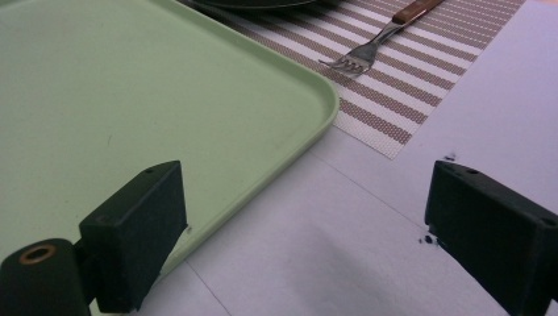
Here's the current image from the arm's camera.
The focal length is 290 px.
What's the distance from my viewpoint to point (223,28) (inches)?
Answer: 9.8 in
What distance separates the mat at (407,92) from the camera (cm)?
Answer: 21.0 cm
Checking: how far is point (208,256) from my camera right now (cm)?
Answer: 14.1 cm
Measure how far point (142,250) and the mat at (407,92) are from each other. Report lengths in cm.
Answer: 20.3 cm
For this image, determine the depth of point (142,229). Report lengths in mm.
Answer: 70 mm
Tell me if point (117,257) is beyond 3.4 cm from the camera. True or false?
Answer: true
